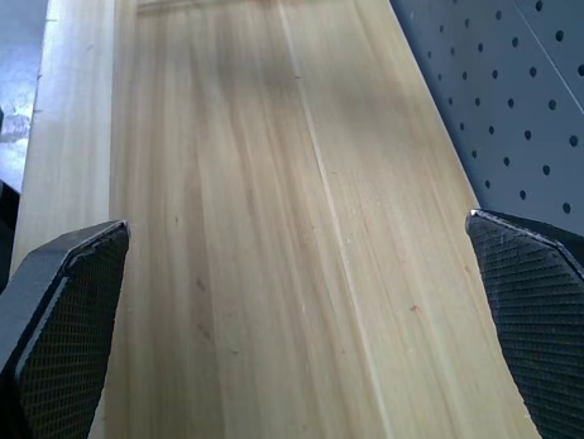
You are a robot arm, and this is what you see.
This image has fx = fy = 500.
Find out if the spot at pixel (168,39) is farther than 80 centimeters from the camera no
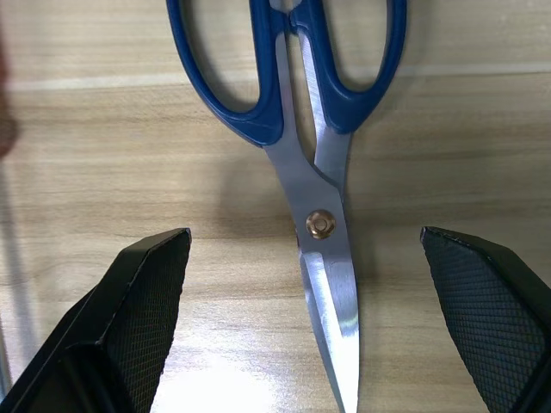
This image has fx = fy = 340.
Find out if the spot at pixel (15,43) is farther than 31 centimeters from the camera no
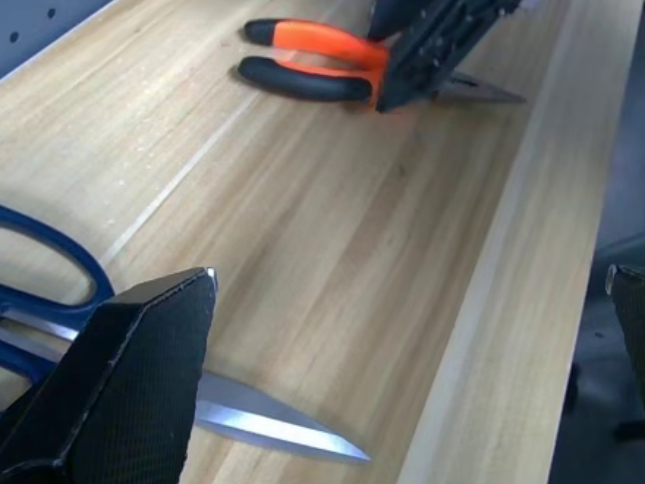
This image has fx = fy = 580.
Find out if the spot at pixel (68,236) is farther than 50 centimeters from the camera no
